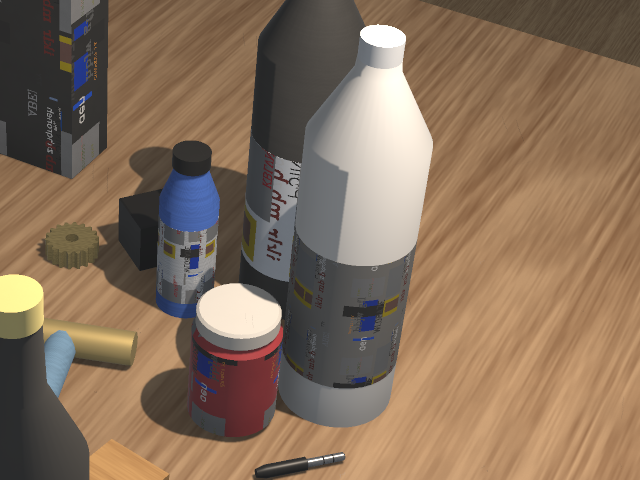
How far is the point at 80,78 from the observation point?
1.279 meters

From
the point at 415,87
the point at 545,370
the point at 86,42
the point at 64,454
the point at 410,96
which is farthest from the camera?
the point at 415,87

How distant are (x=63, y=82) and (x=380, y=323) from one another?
1.299 feet

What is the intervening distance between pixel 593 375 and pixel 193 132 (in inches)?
18.20

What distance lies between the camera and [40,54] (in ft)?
4.147

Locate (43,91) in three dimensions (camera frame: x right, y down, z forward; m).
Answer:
(-0.242, -0.130, 1.285)

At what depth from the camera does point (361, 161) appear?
965 millimetres

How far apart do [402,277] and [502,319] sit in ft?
0.702

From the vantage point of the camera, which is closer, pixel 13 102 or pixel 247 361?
pixel 247 361

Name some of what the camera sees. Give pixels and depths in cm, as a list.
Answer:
- gear (71, 245): 122.4 cm
- jar (234, 360): 103.3 cm

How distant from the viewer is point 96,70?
130.2 centimetres

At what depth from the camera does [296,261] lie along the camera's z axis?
1045 mm

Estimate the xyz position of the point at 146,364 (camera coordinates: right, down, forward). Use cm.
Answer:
(-13.5, 9.7, 114.1)

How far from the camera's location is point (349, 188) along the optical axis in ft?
3.200

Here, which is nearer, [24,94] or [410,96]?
[410,96]

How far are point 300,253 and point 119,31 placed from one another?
0.598 m

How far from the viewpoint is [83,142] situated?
1.324 metres

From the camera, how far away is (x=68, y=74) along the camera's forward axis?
4.143ft
